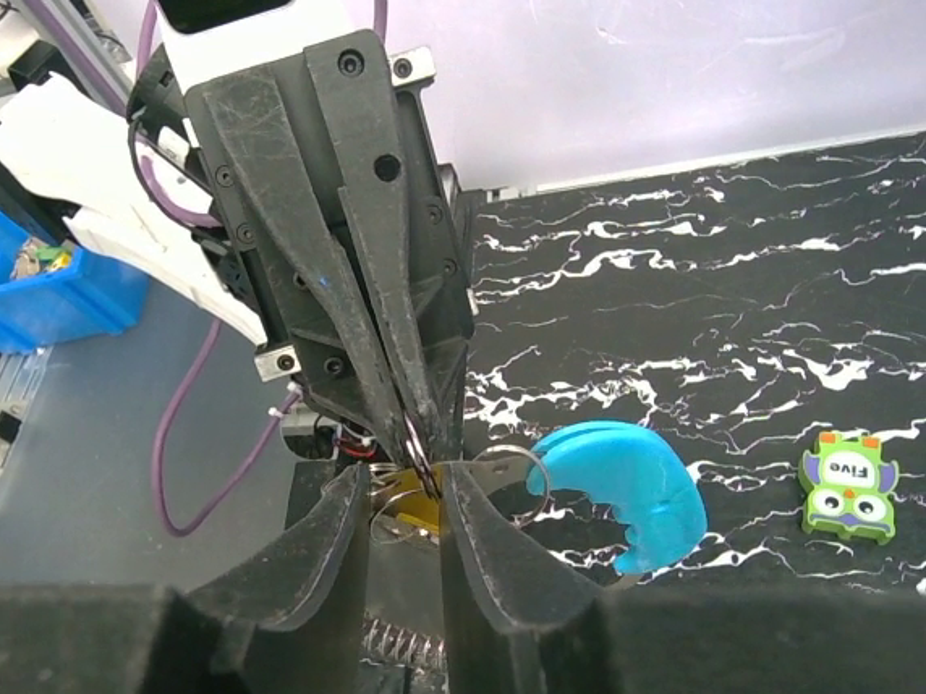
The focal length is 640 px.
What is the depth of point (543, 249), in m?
0.62
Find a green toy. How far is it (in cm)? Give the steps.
Pixel: (849, 481)
Edges: (844, 538), (852, 439)
Size in the image = sqrt((852 - 844)^2 + (538 - 439)^2) = 99 px
True size ≈ 6.7 cm
Distance from the camera = focal length * true size / size in the image = 640 * 6.7 / 99 = 43.3 cm
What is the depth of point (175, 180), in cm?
34.2
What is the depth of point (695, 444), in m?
0.48
